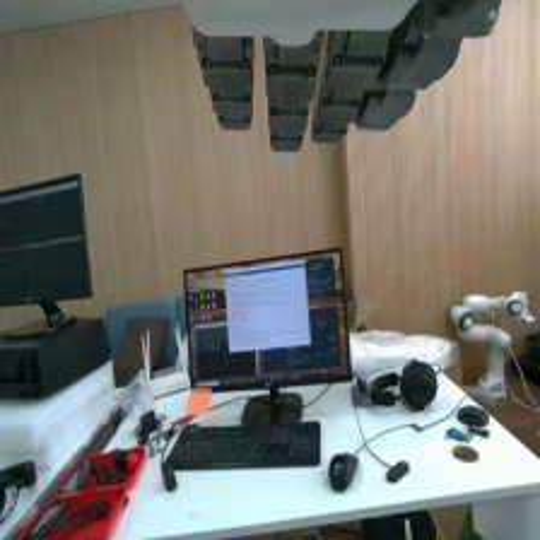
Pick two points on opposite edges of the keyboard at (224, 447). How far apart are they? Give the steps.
Actual size ~ 42.8 cm
Edge pixels: (174, 449), (318, 444)
Size in the image = sqrt((318 - 174)**2 + (449 - 444)**2) = 144 px
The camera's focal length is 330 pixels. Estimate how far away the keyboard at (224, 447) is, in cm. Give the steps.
Depth = focal length * actual size / size in the image = 330 * 42.8 / 144 = 98.1 cm
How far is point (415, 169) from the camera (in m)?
2.53
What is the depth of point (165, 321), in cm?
244.5
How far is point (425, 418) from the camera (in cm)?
97.3
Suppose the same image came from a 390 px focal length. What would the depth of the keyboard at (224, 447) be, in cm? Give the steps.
Depth = focal length * actual size / size in the image = 390 * 42.8 / 144 = 115.9 cm
